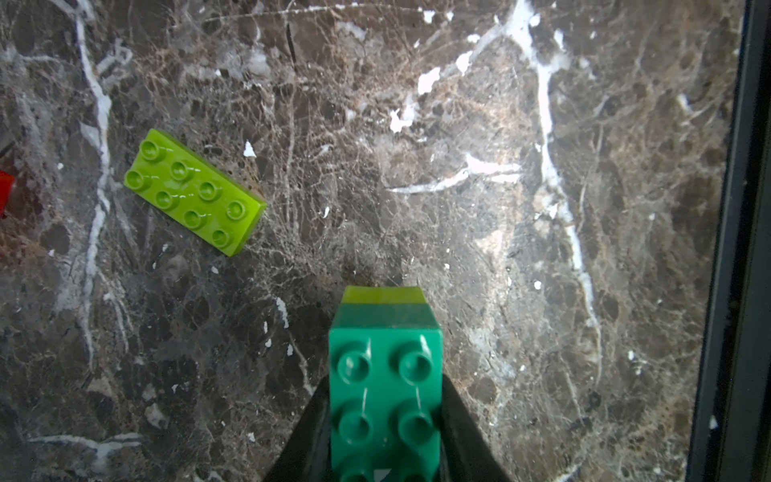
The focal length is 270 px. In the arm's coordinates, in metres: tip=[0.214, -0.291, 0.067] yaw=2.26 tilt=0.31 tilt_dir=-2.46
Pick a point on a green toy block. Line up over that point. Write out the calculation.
Green toy block: pixel (385, 374)
Spot straight below the gripper: (379, 387)
Error right in the picture ≈ 0.002 m
Error up in the picture ≈ 0.020 m
Picture right, in the arm's axes = (cos(yaw), sin(yaw)) = (cos(2.26), sin(2.26)) = (-0.636, 0.772)
Picture up, in the arm's axes = (-sin(yaw), cos(yaw)) = (-0.772, -0.636)
Move = error right × picture right + error up × picture up = 0.002 × (-0.636, 0.772) + 0.020 × (-0.772, -0.636) = (-0.017, -0.011) m
New position = tip + move = (0.214, -0.291) + (-0.017, -0.011) = (0.197, -0.302) m
Distance to move = √((-0.017)² + (-0.011)²) = 0.02025 m
Lined up already (within 0.02 m)? 0.02025 ≥ 0.02, so no
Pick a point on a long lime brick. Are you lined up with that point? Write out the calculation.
Long lime brick: pixel (194, 191)
Spot straight below the gripper: (379, 387)
Error right in the picture ≈ -0.093 m
Error up in the picture ≈ 0.064 m
Picture right, in the arm's axes = (cos(yaw), sin(yaw)) = (cos(2.26), sin(2.26)) = (-0.636, 0.772)
Picture up, in the arm's axes = (-sin(yaw), cos(yaw)) = (-0.772, -0.636)
Move = error right × picture right + error up × picture up = -0.093 × (-0.636, 0.772) + 0.064 × (-0.772, -0.636) = (0.010, -0.113) m
New position = tip + move = (0.214, -0.291) + (0.010, -0.113) = (0.224, -0.404) m
Distance to move = √(0.010² + (-0.113)²) = 0.113 m
Lined up (within 0.02 m)? 0.113 ≥ 0.02, so no
